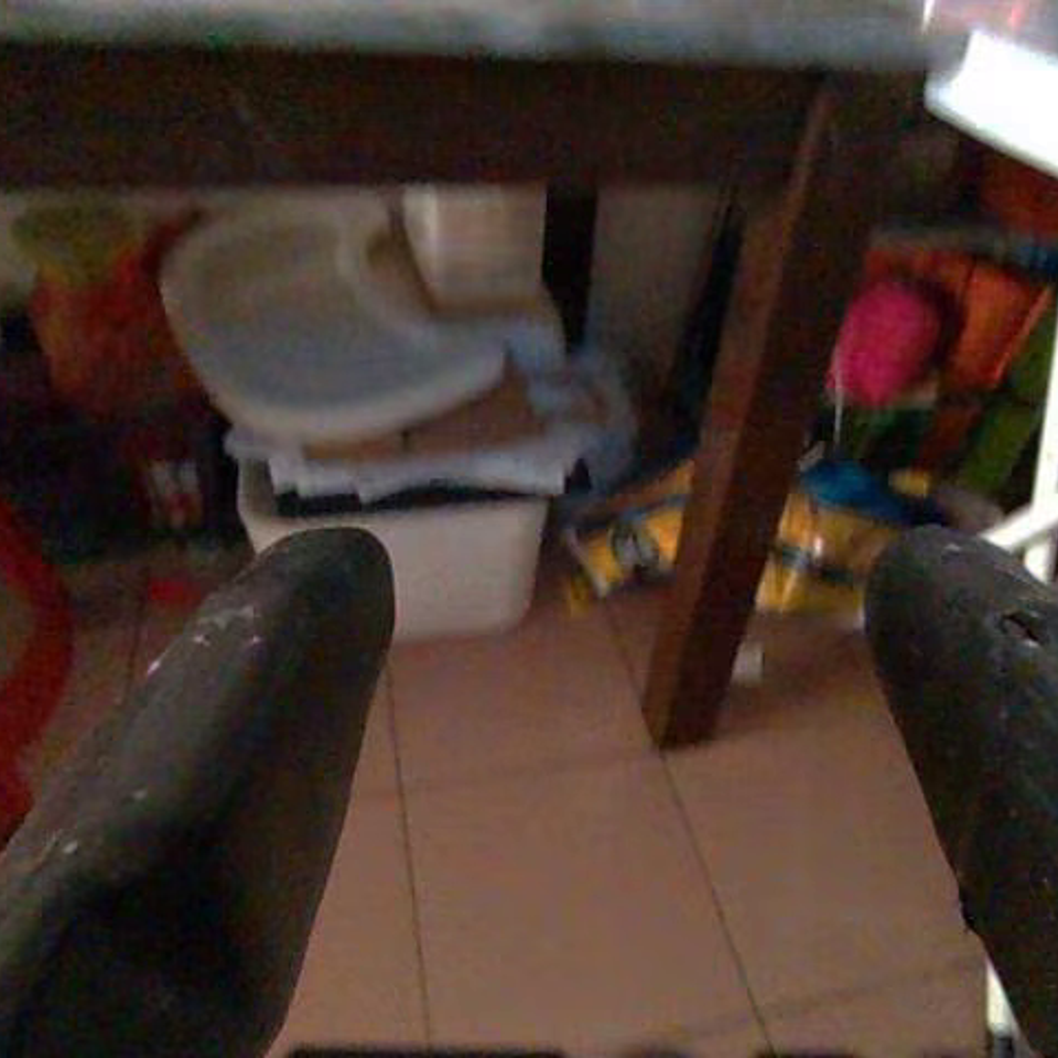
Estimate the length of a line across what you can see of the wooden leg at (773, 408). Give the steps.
Actual size ≈ 7.3 cm
Edges: (712, 389), (809, 420)
Apparent size = √((809 - 712)² + (420 - 389)²) = 102 px
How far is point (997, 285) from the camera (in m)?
0.924
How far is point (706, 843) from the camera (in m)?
0.877
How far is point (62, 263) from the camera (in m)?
0.885
